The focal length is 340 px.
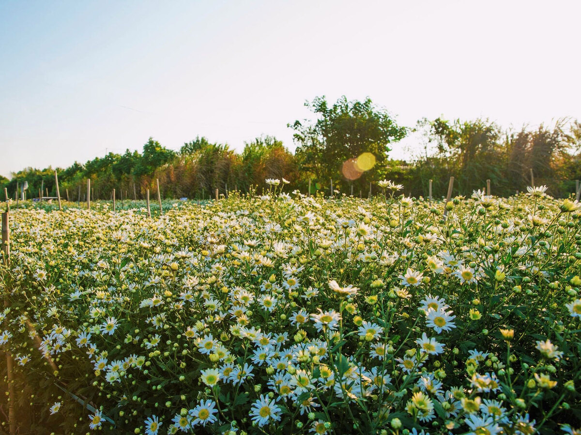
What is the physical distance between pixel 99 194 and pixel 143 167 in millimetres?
8310

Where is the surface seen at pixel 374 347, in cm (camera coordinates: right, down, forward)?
(33, 51, 134)

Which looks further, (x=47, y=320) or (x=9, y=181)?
(x=9, y=181)

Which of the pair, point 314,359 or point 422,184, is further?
point 422,184

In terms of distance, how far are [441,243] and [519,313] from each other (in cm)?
86

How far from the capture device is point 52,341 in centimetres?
226

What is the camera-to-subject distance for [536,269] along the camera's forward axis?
162cm

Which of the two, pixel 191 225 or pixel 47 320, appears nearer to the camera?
pixel 47 320

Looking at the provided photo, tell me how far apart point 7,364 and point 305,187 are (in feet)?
51.0

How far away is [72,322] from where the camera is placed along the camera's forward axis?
2.31 m

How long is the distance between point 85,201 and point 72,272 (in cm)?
3224

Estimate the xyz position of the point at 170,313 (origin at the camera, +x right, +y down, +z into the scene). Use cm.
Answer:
(-71, 57, 201)

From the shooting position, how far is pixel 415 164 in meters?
18.1

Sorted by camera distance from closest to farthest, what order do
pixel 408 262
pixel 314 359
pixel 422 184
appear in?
pixel 314 359, pixel 408 262, pixel 422 184

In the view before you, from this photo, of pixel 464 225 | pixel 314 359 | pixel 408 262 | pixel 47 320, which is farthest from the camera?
pixel 47 320

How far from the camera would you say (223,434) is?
46.1 inches

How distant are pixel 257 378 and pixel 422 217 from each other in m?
2.30

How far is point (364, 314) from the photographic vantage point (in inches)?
62.1

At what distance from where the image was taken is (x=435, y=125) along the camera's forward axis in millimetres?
18844

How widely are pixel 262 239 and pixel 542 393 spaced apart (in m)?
1.96

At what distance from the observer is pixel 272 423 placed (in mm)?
1175

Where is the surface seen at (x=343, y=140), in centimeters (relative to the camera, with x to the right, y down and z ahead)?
(261, -380, 1677)

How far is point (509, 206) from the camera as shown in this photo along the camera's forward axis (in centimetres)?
245
